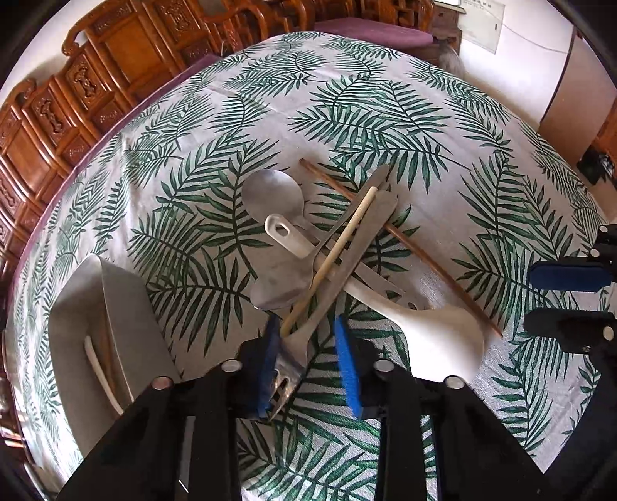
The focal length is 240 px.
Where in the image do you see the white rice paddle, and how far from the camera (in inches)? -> (444, 339), 4 inches
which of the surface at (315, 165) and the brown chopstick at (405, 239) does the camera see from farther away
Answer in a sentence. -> I'd go with the surface at (315, 165).
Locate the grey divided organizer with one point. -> (127, 308)
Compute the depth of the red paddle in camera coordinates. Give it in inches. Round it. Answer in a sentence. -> I'd need a view that shows the red paddle, and this one doesn't.
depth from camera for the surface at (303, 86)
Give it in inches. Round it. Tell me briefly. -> 10 inches or so.
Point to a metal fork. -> (360, 248)
